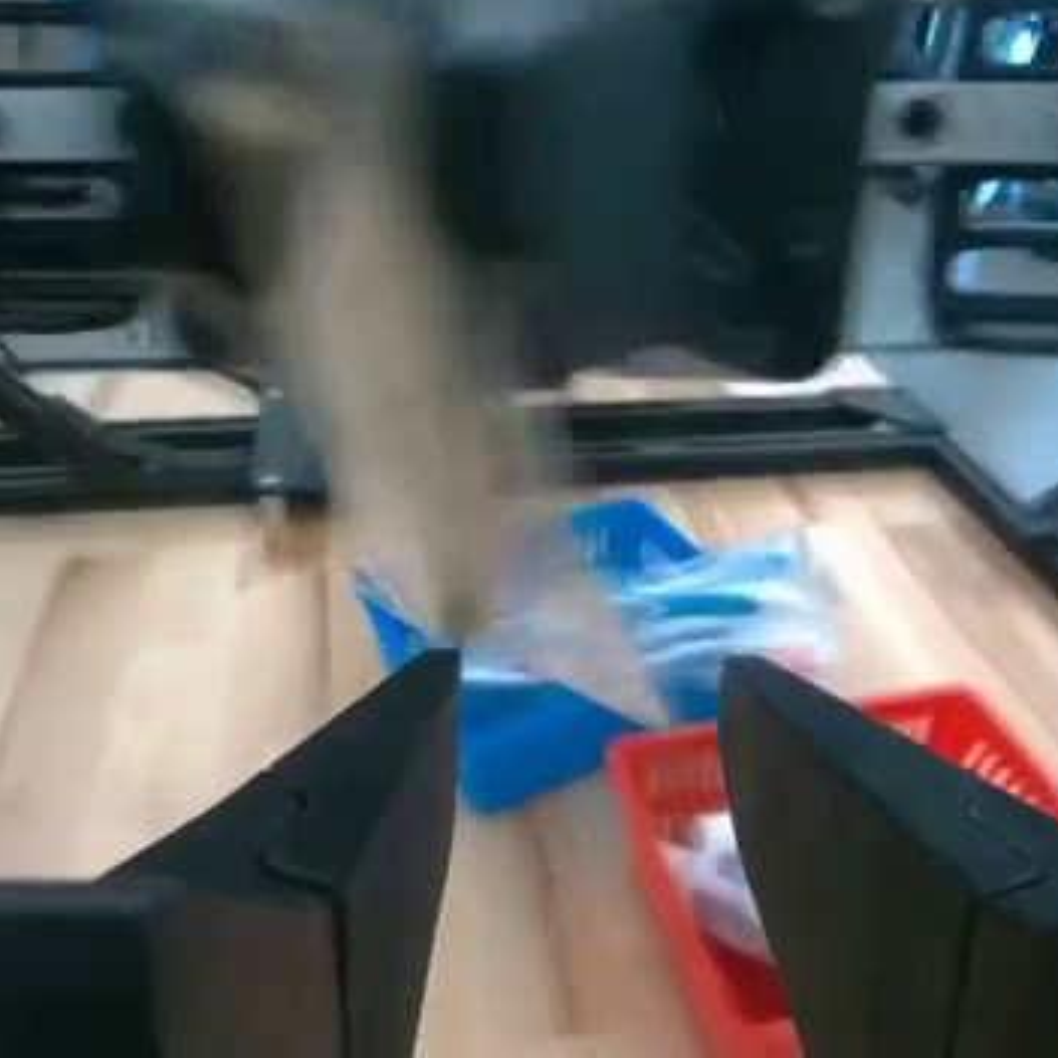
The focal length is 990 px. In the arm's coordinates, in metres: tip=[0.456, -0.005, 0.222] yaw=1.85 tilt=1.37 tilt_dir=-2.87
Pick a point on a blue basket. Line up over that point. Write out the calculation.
Blue basket: at (529, 749)
Spot straight below the gripper: below the image
Error right in the image ~ 0.002 m
Error up in the image ~ 0.189 m
Image right, in the arm's axes = (cos(yaw), sin(yaw)) = (cos(1.85), sin(1.85)) = (-0.276, 0.961)
Image up, in the arm's axes = (-sin(yaw), cos(yaw)) = (-0.961, -0.276)
Move = error right * image right + error up * image up = 0.002 * (-0.276, 0.961) + 0.189 * (-0.961, -0.276) = (-0.182, -0.050) m
Goal = tip + move = (0.456, -0.005) + (-0.182, -0.050) = (0.274, -0.055) m
Distance to move = sqrt((-0.182)**2 + (-0.050)**2) = 0.189 m
Lined up already (within 0.02 m)? 0.189 >= 0.02, so no
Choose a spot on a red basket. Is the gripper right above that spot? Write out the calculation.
Red basket: at (667, 779)
Spot straight below the gripper: below the image
Error right in the image ~ 0.052 m
Error up in the image ~ 0.170 m
Image right, in the arm's axes = (cos(yaw), sin(yaw)) = (cos(1.85), sin(1.85)) = (-0.276, 0.961)
Image up, in the arm's axes = (-sin(yaw), cos(yaw)) = (-0.961, -0.276)
Move = error right * image right + error up * image up = 0.052 * (-0.276, 0.961) + 0.170 * (-0.961, -0.276) = (-0.178, 0.003) m
Goal = tip + move = (0.456, -0.005) + (-0.178, 0.003) = (0.278, -0.002) m
Distance to move = sqrt((-0.178)**2 + 0.003**2) = 0.178 m
Lined up (within 0.02 m)? 0.178 >= 0.02, so no
